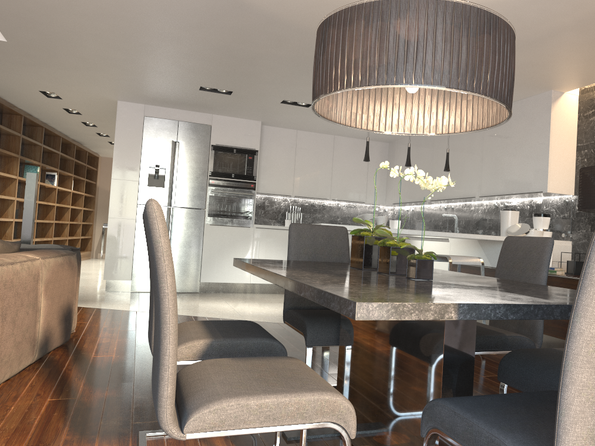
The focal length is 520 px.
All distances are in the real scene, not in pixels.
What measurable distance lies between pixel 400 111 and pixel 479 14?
1.59ft

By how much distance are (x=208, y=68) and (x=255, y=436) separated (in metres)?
3.95

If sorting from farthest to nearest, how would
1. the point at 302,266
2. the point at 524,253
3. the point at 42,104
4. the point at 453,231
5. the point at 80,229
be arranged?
the point at 80,229
the point at 42,104
the point at 453,231
the point at 524,253
the point at 302,266

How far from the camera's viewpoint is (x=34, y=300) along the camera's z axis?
3149 mm

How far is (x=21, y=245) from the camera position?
13.4 ft

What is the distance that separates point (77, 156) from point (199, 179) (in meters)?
5.78

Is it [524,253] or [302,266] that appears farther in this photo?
[524,253]

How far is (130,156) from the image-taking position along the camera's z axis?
709 cm

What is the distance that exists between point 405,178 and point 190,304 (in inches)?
182

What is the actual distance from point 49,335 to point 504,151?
4655mm

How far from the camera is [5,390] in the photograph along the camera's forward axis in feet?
9.36

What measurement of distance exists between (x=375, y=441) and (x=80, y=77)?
5474mm

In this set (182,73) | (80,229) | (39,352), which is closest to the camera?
(39,352)

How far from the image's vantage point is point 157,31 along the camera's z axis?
14.5ft

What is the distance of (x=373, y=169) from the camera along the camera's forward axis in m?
8.35

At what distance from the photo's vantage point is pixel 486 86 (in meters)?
1.71

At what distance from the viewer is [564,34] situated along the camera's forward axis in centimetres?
362

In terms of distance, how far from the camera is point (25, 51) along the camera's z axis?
529cm

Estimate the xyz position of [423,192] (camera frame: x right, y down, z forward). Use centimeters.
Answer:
(179, -44, 724)

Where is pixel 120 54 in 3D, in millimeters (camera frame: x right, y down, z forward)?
(-1677, -1606, 5124)

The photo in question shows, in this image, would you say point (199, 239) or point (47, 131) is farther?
point (47, 131)

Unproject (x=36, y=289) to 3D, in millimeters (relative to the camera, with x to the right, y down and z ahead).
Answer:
(-1506, 387, 3192)

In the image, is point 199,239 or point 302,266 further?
point 199,239
